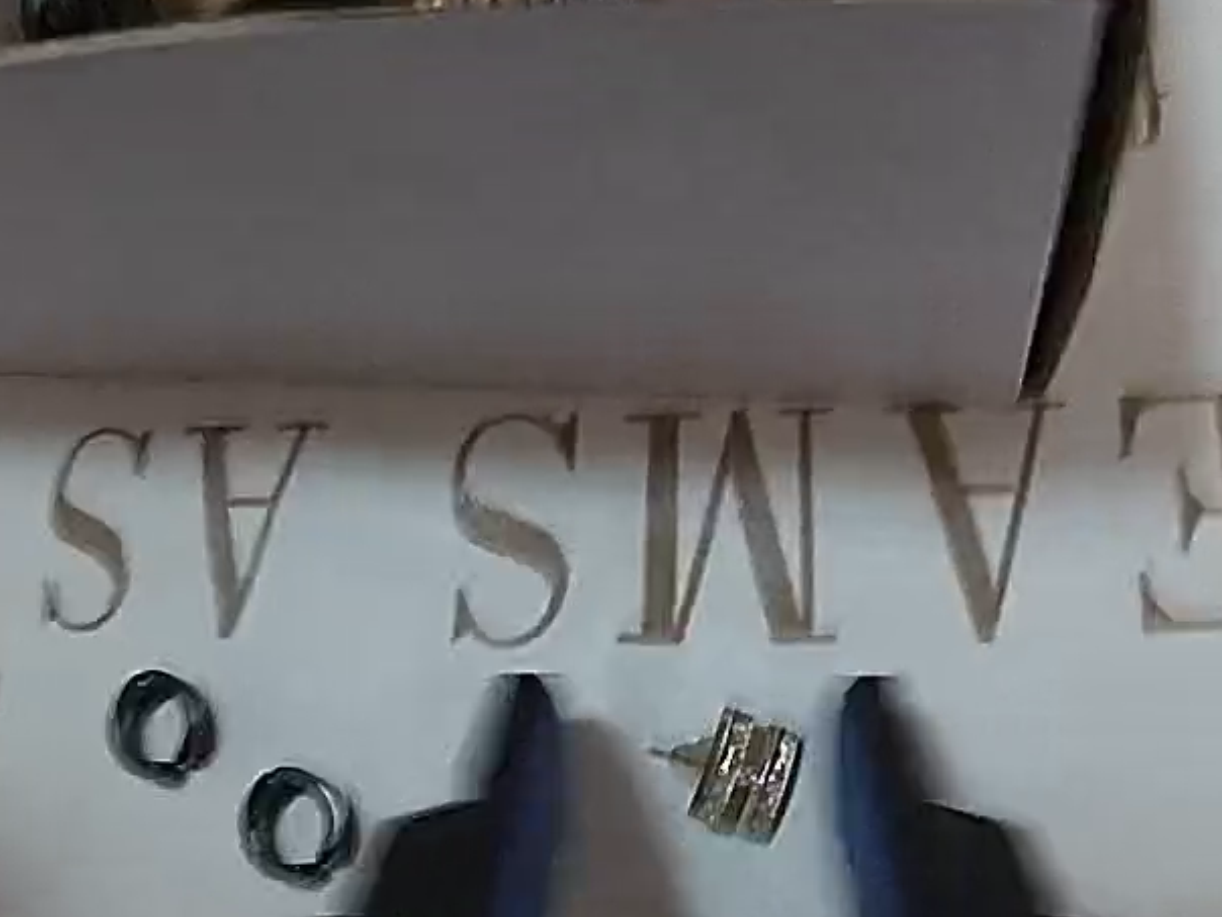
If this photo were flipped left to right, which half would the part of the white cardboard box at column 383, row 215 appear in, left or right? right
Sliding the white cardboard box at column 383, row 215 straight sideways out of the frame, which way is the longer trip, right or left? right
